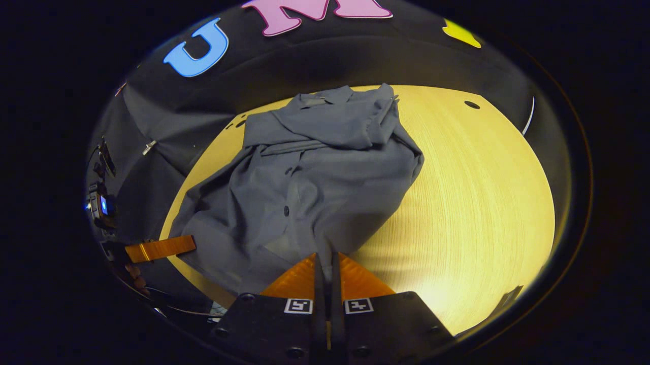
<question>For this photo, is the surface at (279, 170) or the surface at (362, 285) closer to the camera?</question>
<answer>the surface at (362, 285)</answer>
<question>Out of the surface at (280, 98) and the surface at (266, 269), which one is the farther away?</question>
<answer>the surface at (280, 98)</answer>
<question>Figure out the depth difference between the surface at (224, 148) and the closer surface at (304, 170)
Use meters.</question>
<answer>roughly 0.194 m</answer>
<question>Using depth, how far is the surface at (346, 300) from the surface at (266, 269)? Use meters.</question>
<answer>roughly 0.145 m</answer>
<question>depth from camera for the surface at (346, 300)
Use meters.</question>
<answer>roughly 0.067 m</answer>
<question>Not the pixel distance, the real one: how far is the surface at (280, 98) from the surface at (279, 170)? Use meters.</question>
<answer>roughly 0.479 m</answer>
